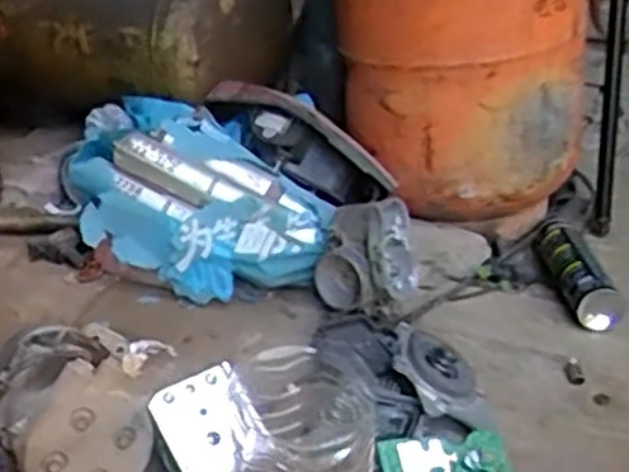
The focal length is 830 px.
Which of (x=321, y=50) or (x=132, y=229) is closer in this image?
(x=132, y=229)

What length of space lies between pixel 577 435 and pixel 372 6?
0.544m

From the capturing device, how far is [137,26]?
111.4cm

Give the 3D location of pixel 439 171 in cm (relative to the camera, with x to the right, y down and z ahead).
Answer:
(15.1, -7.7, 101.9)

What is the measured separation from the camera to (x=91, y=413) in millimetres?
620

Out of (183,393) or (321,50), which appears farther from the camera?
(321,50)

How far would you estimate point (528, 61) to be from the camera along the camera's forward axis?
0.939 m

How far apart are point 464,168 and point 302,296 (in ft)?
0.817

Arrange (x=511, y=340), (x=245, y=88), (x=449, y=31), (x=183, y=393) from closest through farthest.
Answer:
(x=183, y=393)
(x=511, y=340)
(x=449, y=31)
(x=245, y=88)

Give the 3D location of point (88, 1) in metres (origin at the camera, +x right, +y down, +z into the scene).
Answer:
(-0.319, -0.330, 1.153)

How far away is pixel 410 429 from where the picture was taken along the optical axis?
2.347 ft

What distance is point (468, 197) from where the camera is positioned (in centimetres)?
101.6

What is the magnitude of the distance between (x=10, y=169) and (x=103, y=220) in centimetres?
42.7

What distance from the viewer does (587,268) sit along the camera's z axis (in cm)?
91.2

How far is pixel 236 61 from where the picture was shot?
1130 millimetres

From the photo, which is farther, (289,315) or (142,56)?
(142,56)

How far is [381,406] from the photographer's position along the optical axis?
75.7 cm

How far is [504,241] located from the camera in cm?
105.6

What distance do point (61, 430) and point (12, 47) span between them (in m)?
0.815

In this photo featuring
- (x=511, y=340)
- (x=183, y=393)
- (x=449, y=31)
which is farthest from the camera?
(x=449, y=31)

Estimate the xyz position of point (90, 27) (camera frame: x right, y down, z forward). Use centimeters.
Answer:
(-31.5, -29.3, 114.9)

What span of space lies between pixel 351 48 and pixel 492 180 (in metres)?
0.251

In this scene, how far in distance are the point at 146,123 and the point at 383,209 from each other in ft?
1.315
